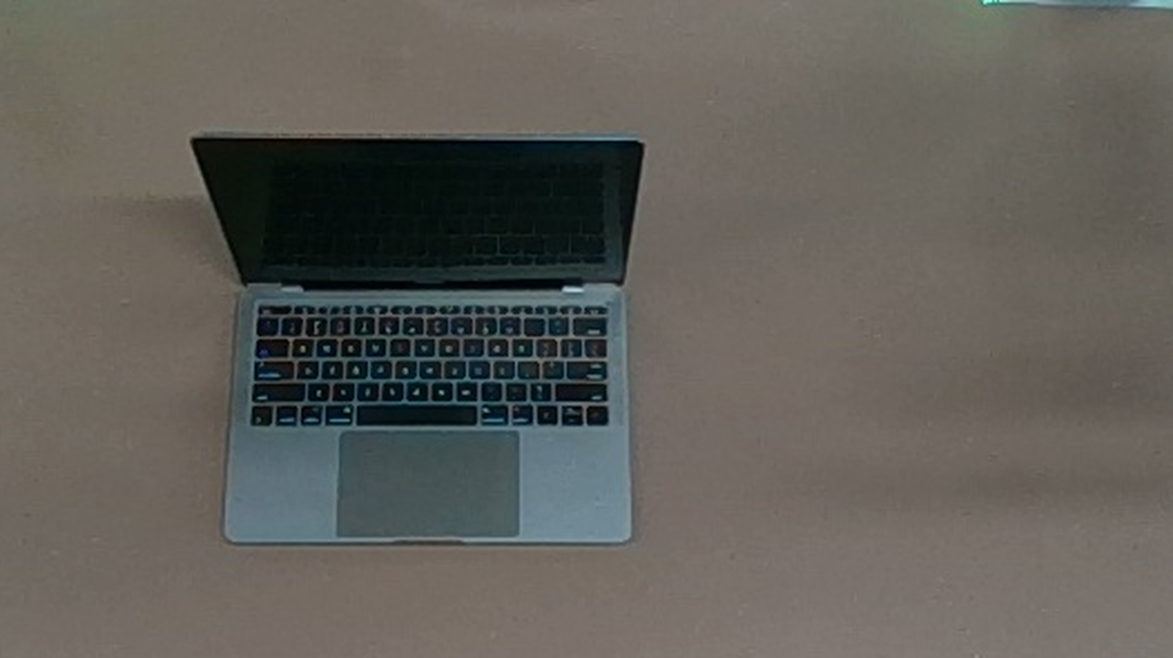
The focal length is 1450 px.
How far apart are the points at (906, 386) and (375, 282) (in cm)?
42.3
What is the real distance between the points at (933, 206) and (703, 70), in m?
0.222
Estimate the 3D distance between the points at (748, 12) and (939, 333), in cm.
32.6
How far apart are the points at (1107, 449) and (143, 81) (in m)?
0.832
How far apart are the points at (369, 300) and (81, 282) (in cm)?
23.2
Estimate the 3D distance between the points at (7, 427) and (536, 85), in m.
0.510
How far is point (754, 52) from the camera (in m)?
1.230
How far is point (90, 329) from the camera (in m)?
1.148
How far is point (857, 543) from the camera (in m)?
1.094
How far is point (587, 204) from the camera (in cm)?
117.4
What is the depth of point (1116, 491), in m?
1.105
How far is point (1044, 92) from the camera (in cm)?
121.4
